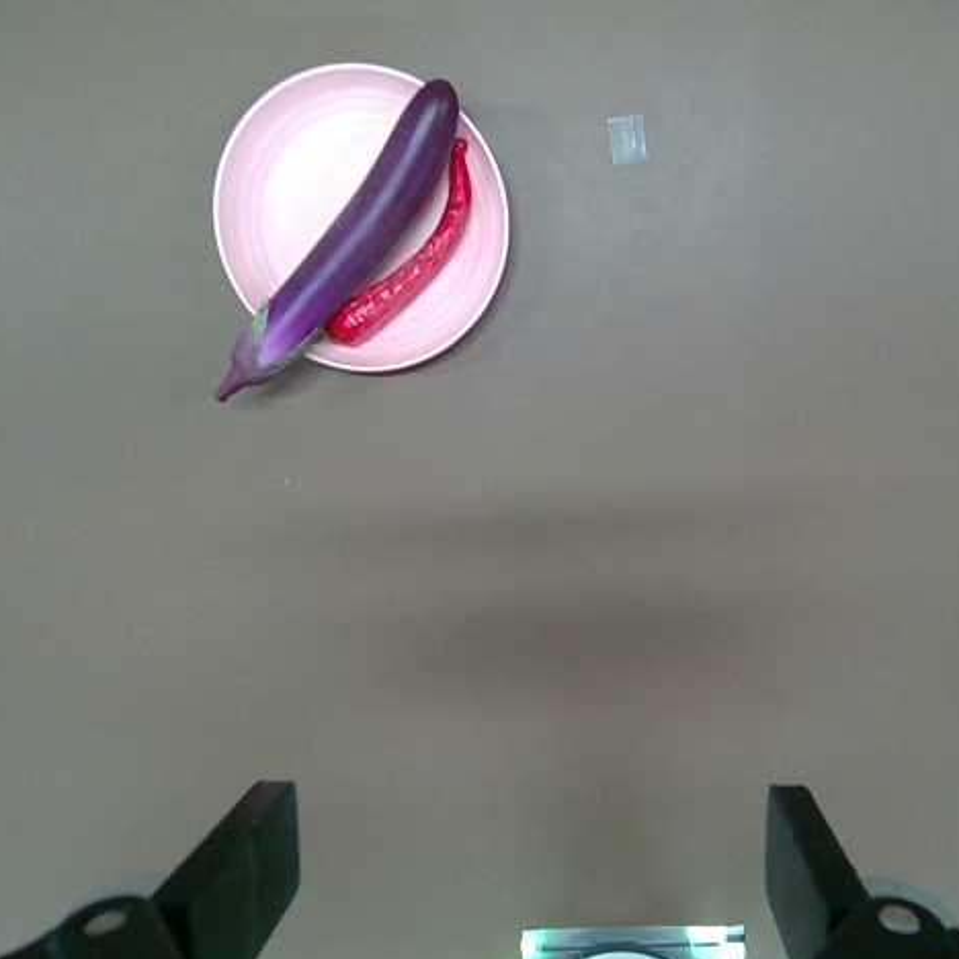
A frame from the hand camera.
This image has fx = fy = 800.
[INFO] finger-to-eggplant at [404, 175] gap: 439 mm.
[INFO] the red chili pepper approach depth from the jaw tips: 395 mm.
[INFO] TCP correction for the red chili pepper: Left: 138 mm, up: 160 mm.
